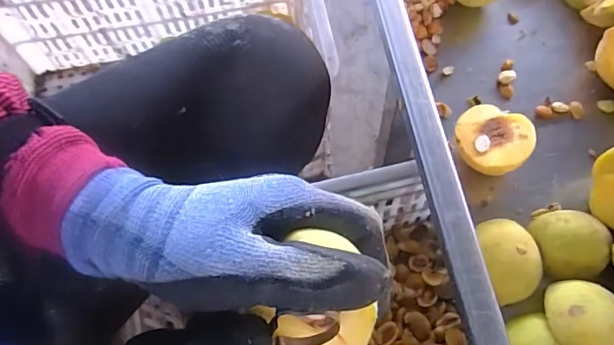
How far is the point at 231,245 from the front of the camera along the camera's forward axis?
199 millimetres

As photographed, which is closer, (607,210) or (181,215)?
(181,215)

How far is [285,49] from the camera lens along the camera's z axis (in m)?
0.372

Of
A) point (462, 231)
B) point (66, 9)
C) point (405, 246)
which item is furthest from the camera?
point (66, 9)

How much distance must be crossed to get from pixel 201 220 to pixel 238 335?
2.00 inches

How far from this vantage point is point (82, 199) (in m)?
0.218

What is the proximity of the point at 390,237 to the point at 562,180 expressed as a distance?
0.336m

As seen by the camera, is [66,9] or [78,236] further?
[66,9]

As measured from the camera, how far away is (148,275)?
0.208 meters

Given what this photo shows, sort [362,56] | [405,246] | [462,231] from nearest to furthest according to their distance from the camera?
[462,231]
[405,246]
[362,56]

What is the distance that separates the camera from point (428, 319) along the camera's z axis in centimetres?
62.1

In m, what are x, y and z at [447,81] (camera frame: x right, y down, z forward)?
(0.125, -0.080, 0.431)

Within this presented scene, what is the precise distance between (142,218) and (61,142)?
2.16 inches

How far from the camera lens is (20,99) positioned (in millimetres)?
247

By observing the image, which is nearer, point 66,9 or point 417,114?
point 417,114

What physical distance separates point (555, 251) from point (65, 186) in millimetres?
309

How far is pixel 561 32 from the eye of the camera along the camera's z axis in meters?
0.453

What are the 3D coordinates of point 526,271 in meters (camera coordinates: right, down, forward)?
(0.155, 0.070, 0.331)

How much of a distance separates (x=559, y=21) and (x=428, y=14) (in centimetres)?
12.7

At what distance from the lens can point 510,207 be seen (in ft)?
1.232

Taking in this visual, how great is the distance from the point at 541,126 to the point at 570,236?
11.5 cm

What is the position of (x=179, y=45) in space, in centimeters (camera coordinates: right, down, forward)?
(-9.6, -9.5, 38.3)

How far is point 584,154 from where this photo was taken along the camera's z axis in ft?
1.293
